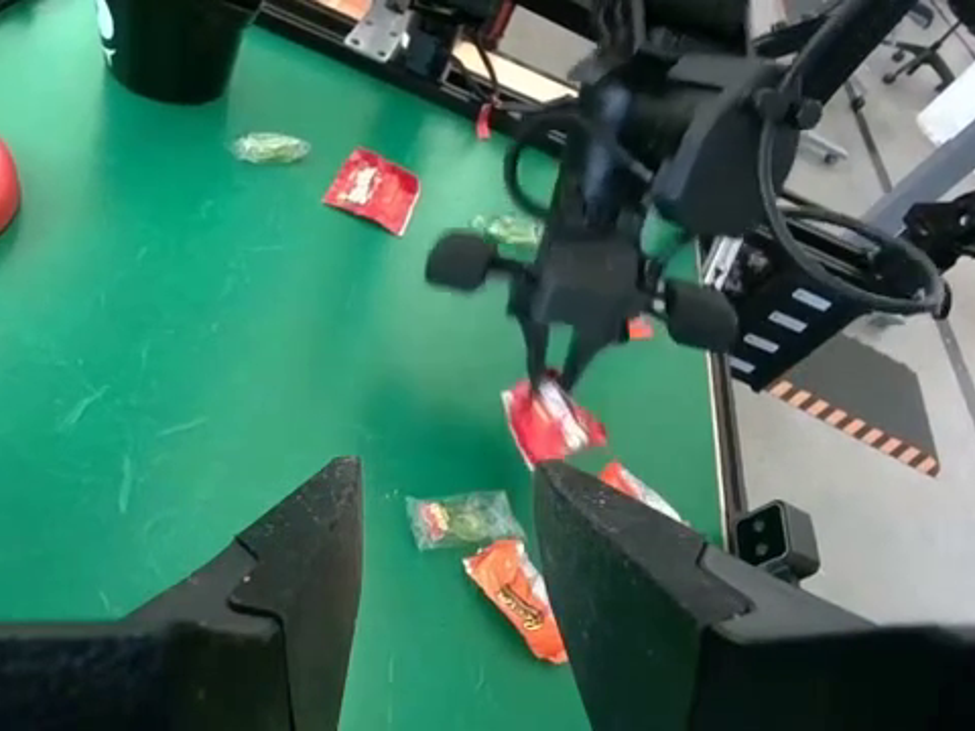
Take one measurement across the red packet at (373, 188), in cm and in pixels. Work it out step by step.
Actual size ≈ 7.4 cm
Edge pixels: (337, 172), (413, 206)
Size in the image = √((413 − 337)² + (206 − 172)²) = 83 px
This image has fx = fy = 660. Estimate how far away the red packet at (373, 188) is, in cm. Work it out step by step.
Distance from the camera = focal length × actual size / size in the image = 660 × 7.4 / 83 = 58.8 cm
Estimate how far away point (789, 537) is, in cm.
42.9
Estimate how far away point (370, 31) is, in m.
0.719
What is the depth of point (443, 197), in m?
0.618
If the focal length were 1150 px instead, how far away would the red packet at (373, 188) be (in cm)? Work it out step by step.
Distance from the camera = focal length × actual size / size in the image = 1150 × 7.4 / 83 = 102.5 cm
